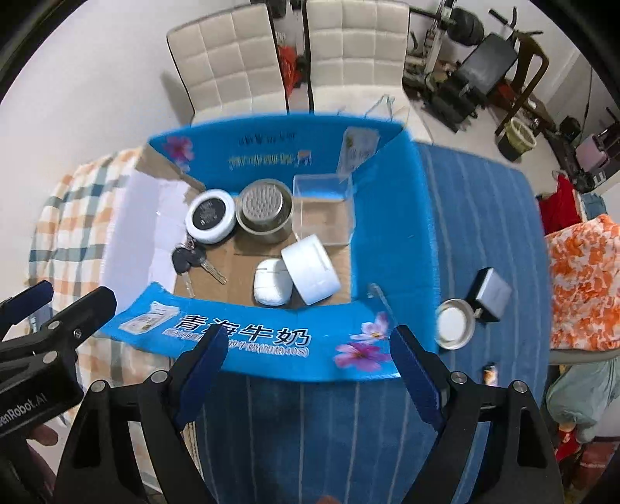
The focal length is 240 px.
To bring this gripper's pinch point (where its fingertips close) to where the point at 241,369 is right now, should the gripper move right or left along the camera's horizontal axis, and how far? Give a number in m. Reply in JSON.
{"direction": "left", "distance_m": 0.053}

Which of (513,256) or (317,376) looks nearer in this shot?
(317,376)

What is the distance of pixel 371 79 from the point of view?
0.736 meters

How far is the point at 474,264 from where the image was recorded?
11.23 inches

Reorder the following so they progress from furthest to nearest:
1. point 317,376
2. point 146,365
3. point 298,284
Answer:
1. point 146,365
2. point 298,284
3. point 317,376

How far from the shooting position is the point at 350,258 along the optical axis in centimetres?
29.2

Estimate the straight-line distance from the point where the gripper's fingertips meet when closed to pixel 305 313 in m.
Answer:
0.140

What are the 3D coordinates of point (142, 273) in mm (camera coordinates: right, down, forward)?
(-218, 14, 261)

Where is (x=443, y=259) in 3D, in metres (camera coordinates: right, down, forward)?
(0.185, -0.004, 0.289)

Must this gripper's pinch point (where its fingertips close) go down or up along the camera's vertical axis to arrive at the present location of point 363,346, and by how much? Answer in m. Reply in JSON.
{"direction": "down", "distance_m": 0.038}

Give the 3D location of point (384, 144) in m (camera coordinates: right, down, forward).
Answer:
(0.088, -0.135, 0.239)

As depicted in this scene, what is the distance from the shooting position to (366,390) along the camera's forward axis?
0.842ft

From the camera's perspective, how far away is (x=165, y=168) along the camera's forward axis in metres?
0.271

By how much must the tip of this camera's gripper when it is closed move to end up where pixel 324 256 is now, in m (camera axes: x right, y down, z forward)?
(0.014, -0.043, 0.095)

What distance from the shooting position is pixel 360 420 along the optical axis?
24.7 cm

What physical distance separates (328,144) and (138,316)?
30.2cm

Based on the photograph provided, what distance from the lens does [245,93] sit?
0.770 meters

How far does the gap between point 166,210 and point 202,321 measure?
6.61 inches

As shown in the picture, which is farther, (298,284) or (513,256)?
(513,256)

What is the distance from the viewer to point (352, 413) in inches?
9.86

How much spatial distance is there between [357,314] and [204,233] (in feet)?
0.687

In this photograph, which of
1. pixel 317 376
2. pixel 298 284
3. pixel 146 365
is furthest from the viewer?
pixel 146 365

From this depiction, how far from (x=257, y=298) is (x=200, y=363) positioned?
0.189m

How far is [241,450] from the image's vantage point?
24.2cm

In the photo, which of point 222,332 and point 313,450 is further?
point 313,450

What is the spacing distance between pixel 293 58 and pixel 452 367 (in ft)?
5.664
